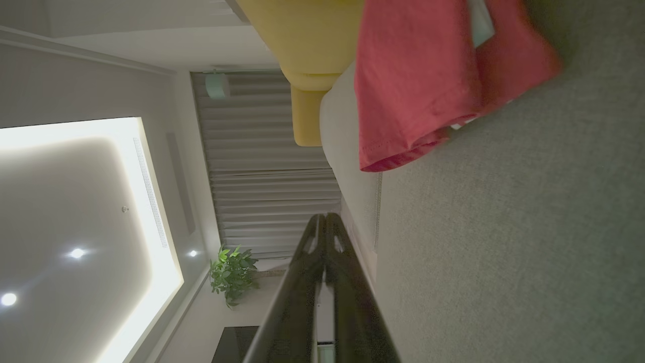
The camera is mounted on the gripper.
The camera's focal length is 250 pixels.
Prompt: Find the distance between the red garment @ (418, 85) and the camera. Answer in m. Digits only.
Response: 0.152

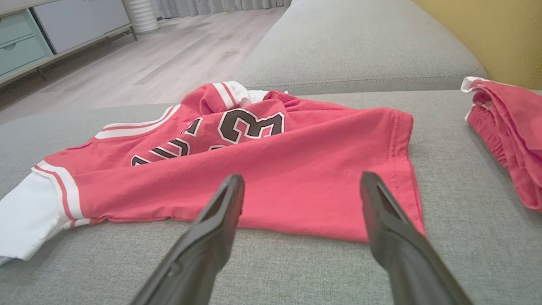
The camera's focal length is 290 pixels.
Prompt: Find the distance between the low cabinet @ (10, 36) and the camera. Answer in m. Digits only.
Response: 1.882

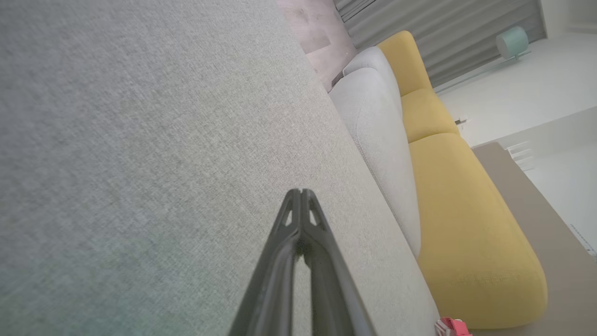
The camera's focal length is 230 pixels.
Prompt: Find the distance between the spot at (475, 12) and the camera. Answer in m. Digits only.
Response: 2.717

